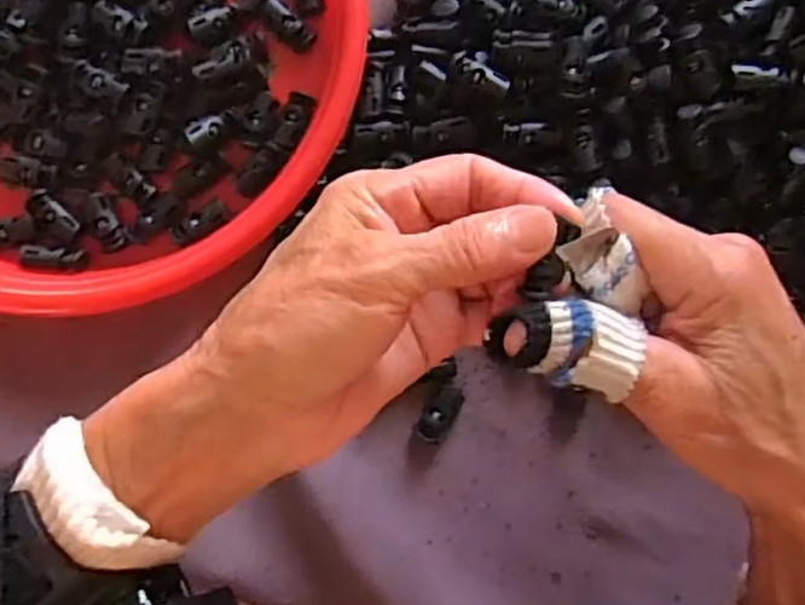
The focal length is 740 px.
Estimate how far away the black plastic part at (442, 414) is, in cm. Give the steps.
Opposite edges: (452, 384), (427, 442)
Real size ~ 2.9 cm
Apparent size = sqrt((452 - 427)**2 + (442 - 384)**2) = 63 px
Distance = focal length * real size / apparent size = 740 * 2.9 / 63 = 34.1 cm
